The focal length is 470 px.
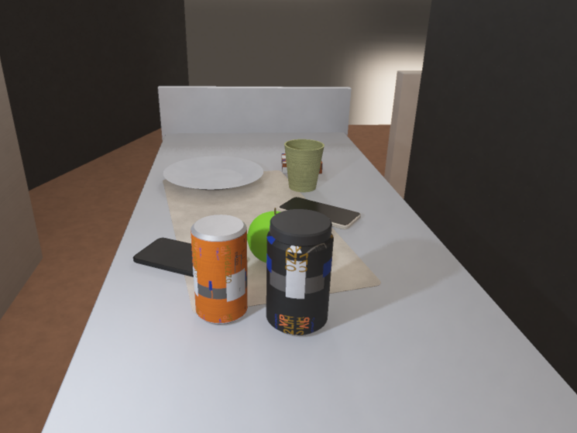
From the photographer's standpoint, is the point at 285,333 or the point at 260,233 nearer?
the point at 285,333

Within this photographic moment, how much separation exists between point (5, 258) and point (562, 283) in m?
2.167

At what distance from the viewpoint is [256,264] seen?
28.21 inches

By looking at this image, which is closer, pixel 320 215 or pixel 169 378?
pixel 169 378

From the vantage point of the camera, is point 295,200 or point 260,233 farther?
point 295,200

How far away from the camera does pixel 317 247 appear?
20.55 inches

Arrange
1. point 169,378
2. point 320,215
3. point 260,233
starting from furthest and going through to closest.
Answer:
point 260,233 > point 320,215 > point 169,378

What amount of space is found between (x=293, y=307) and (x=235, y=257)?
0.089m

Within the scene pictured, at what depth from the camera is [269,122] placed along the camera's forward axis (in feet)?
4.611

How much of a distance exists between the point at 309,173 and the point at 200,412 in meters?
0.592

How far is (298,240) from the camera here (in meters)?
0.513

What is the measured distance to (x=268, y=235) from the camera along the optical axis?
54.7cm

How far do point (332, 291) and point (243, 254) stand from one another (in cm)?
16.1

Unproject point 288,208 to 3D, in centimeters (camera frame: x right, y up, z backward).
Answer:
(0.0, 1.5, -88.9)

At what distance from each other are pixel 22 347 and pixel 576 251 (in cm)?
196.5

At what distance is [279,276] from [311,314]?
62mm

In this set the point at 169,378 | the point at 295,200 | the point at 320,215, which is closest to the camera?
the point at 169,378

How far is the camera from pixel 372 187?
1031mm

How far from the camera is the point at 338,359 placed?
1.751ft

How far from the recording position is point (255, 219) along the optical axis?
2.304 ft

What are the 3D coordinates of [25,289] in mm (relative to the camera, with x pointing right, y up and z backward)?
(-1265, -351, -2274)

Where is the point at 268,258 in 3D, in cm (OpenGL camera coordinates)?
(-2.3, -4.8, -54.7)

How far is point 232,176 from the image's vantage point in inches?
41.30
